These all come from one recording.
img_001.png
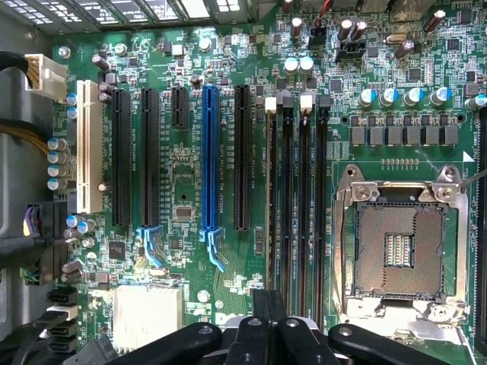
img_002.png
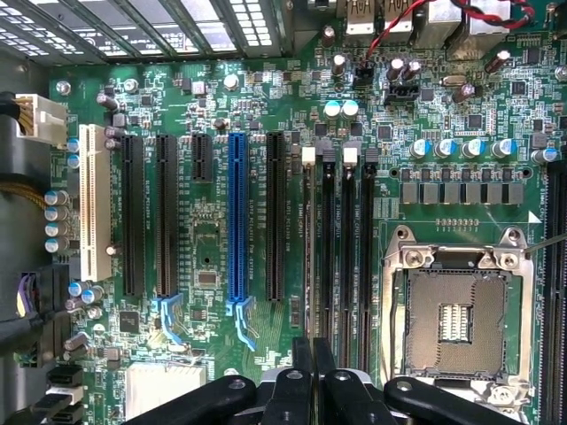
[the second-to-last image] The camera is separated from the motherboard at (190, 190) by 19.9 cm.
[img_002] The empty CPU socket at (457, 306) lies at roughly 18.3 cm from the camera.
